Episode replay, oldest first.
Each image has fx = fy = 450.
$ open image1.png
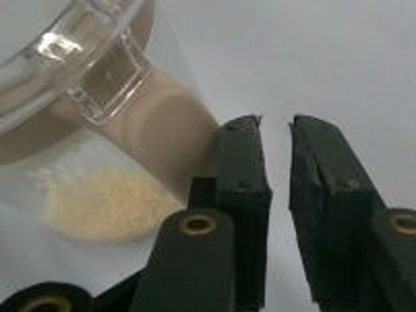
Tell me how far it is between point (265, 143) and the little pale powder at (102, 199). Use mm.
about 68mm

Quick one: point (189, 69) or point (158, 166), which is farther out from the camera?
point (189, 69)

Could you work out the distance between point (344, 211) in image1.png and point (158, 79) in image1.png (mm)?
about 39mm

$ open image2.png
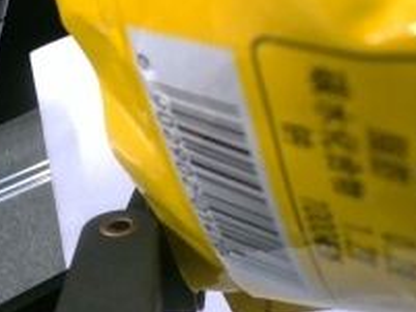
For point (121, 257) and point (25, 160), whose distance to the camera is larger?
point (25, 160)

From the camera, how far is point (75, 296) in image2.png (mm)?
about 64mm

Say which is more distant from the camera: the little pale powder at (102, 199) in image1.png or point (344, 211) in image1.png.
the little pale powder at (102, 199) in image1.png

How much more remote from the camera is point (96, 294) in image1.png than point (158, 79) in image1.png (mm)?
about 90mm

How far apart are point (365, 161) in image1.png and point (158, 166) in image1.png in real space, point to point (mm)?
about 103mm

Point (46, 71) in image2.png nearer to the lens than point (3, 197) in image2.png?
yes

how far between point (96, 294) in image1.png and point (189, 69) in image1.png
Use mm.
about 101mm

